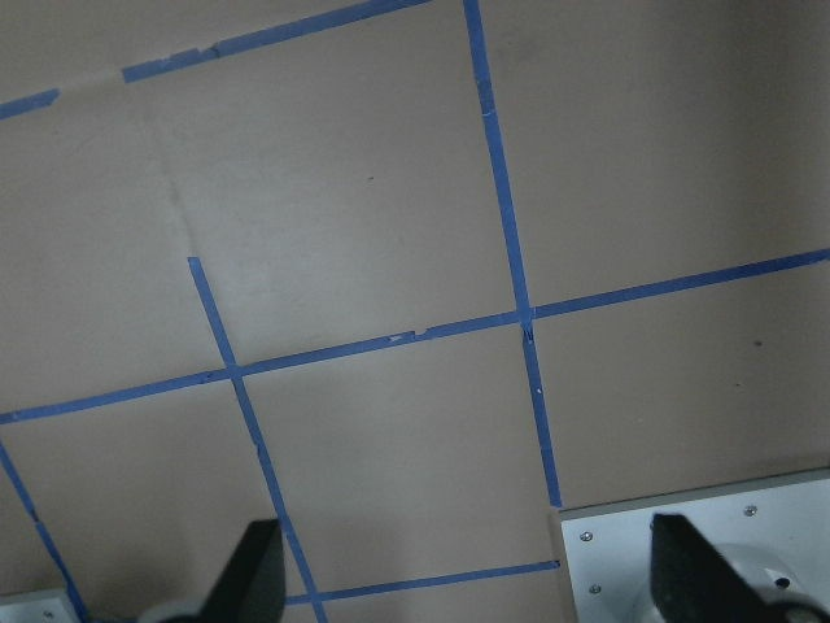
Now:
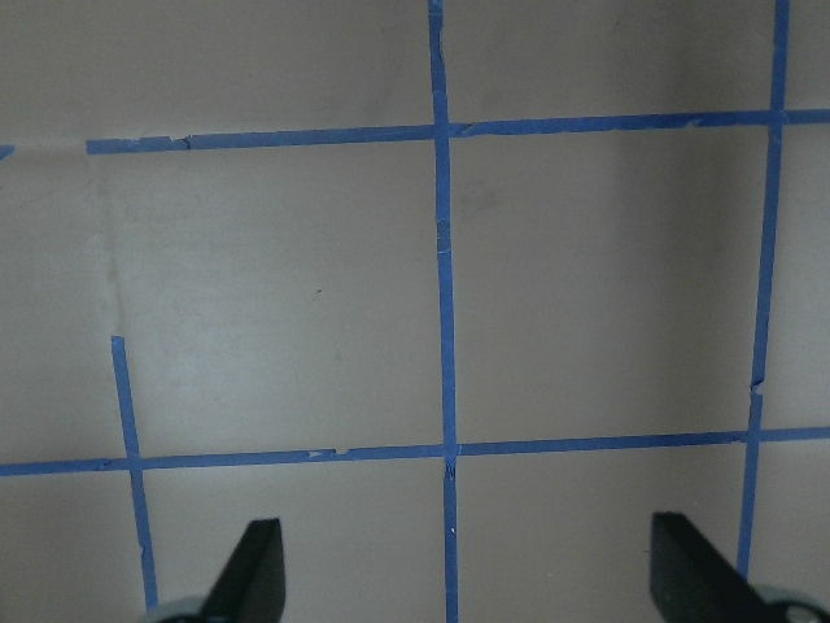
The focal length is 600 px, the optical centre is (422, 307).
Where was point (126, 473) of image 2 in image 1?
[228, 381]
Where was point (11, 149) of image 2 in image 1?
[56, 93]
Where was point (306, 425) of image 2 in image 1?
[382, 311]
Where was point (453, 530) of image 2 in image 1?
[539, 390]
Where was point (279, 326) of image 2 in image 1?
[339, 220]
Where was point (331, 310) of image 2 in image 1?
[386, 196]
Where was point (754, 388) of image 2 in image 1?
out of view
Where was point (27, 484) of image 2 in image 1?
[145, 404]
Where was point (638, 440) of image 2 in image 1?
[717, 275]
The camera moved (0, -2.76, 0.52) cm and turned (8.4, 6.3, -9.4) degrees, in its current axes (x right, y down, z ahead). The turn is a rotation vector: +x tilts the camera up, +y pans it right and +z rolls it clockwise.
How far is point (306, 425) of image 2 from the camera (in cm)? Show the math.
Same point in image 1: (382, 311)
Lens distortion: small
Without the rotation = (382, 311) rotated by (-8.4, -6.3, 9.4) degrees = (307, 388)
Shift in y = 388 - 425 = -37 px
Pixels from centre = 388 - 307 = 81 px
Depth = (focal length × move down - pixels from centre × move ahead) / shift = (600 × (-2.76) - 81 × 0.52) / (-37) = (-1656 - 42.12) / (-37) = -1698.12 / (-37) = 45.9 cm
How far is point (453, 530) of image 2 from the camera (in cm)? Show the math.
Same point in image 1: (539, 390)
Lens distortion: small
Without the rotation = (539, 390) rotated by (-8.4, -6.3, 9.4) degrees = (452, 493)
Shift in y = 493 - 530 = -37 px
Pixels from centre = 493 - 307 = 186 px
Depth = (focal length × move down - pixels from centre × move ahead) / shift = (600 × (-2.76) - 186 × 0.52) / (-37) = (-1656 - 96.72) / (-37) = -1752.72 / (-37) = 47.4 cm
